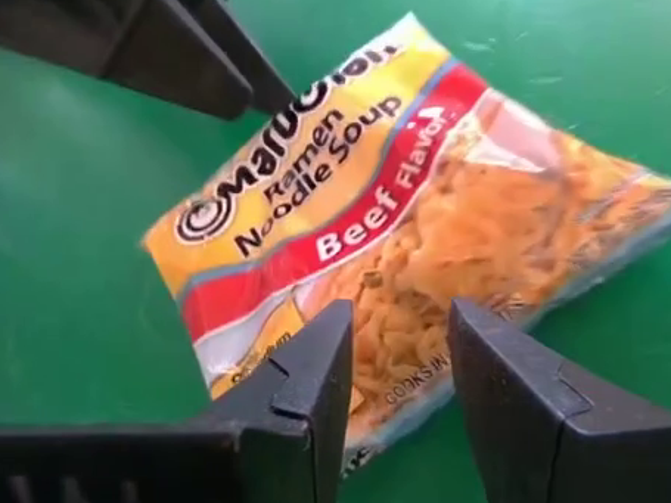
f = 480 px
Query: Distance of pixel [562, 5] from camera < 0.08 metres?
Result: no
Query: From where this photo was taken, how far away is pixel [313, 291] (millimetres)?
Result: 135 millimetres
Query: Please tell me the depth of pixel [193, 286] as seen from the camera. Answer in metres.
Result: 0.154 metres
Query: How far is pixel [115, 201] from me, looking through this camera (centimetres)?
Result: 25.0 centimetres
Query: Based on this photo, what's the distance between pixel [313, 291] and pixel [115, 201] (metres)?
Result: 0.160 metres
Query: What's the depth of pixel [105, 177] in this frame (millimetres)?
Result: 264 millimetres
